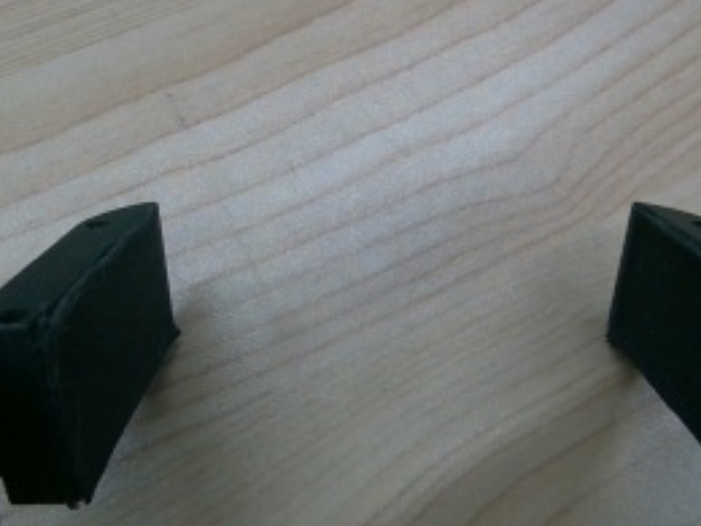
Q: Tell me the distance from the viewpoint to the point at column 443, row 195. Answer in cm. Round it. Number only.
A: 11
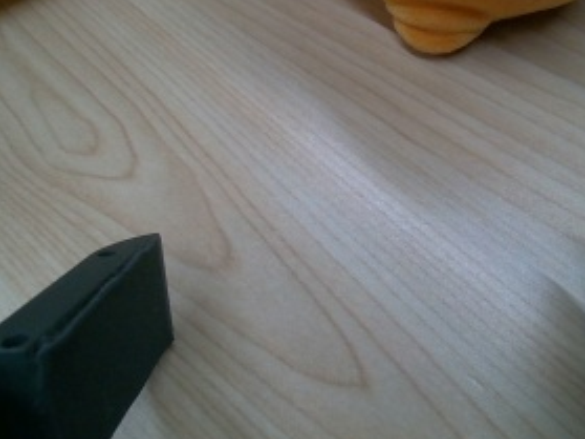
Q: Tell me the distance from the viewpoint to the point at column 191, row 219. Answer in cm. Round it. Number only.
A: 11
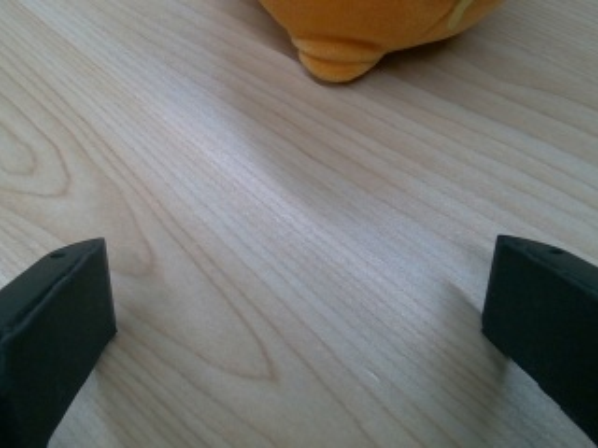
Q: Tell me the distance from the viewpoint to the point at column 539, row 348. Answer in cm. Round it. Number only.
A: 8
